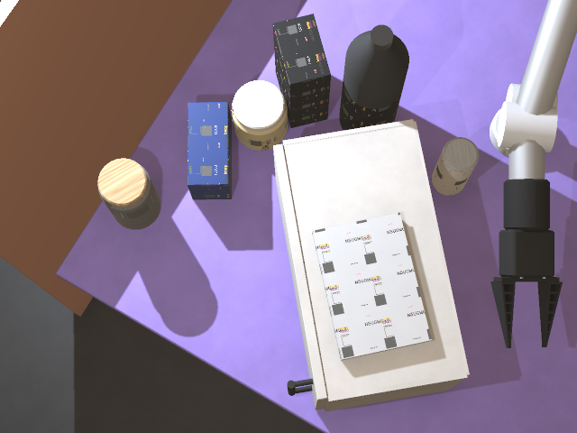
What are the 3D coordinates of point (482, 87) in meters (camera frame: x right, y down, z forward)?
(0.312, -0.206, 1.660)

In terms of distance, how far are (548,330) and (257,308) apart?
446 millimetres

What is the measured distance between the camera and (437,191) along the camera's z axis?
1618 mm

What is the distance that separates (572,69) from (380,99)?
1.304 feet

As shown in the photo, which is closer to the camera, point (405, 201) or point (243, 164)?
point (405, 201)

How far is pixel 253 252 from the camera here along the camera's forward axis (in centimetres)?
159.7

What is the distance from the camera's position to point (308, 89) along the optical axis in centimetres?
150.4

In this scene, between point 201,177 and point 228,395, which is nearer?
point 201,177

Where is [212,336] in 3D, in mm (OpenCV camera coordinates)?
(-115, 181, 1565)

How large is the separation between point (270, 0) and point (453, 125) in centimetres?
36.5

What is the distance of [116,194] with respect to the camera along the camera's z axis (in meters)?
1.48

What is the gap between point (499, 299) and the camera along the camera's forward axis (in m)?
1.34

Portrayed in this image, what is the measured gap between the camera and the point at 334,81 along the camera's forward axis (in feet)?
5.46

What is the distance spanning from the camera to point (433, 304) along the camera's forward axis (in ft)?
4.52

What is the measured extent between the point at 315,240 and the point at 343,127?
0.30m

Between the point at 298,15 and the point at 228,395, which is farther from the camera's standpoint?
the point at 228,395

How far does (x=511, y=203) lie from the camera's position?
1.34 meters
